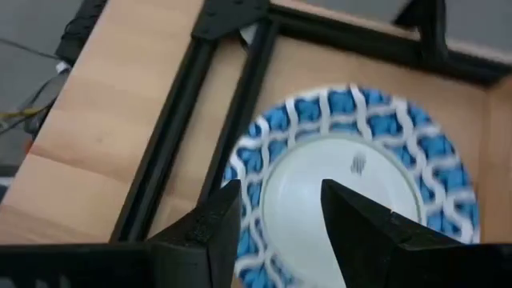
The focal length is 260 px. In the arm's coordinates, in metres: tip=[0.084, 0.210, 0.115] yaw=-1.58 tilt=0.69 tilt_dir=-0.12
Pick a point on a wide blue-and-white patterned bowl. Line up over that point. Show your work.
Wide blue-and-white patterned bowl: at (361, 167)
Going straight down, the gripper lands at: (259, 212)
Offset right in the picture ≈ 0.091 m
Offset up in the picture ≈ 0.040 m
Picture right, in the arm's axes = (cos(yaw), sin(yaw)) = (cos(-1.58), sin(-1.58)) = (-0.009, -1.000)
Picture up, in the arm's axes = (-sin(yaw), cos(yaw)) = (1.000, -0.009)
Move = offset right × picture right + offset up × picture up = 0.091 × (-0.009, -1.000) + 0.040 × (1.000, -0.009) = (0.039, -0.091) m
Target = tip + move = (0.084, 0.210) + (0.039, -0.091) = (0.123, 0.119) m
Length of the move = √(0.039² + (-0.091)²) = 0.099 m
Lined up already (within 0.02 m)? 0.099 ≥ 0.02, so no
